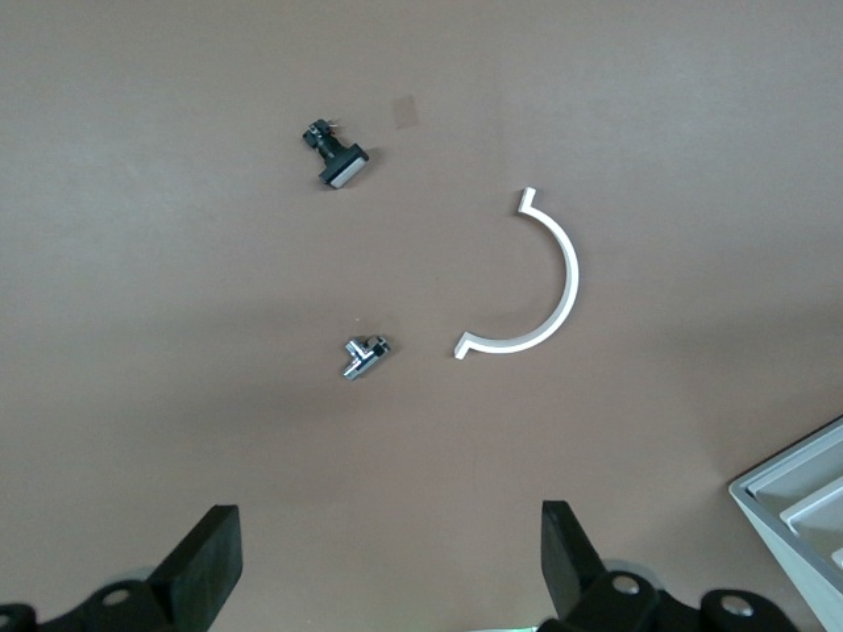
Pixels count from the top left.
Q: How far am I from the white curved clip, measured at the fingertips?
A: 16.4 inches
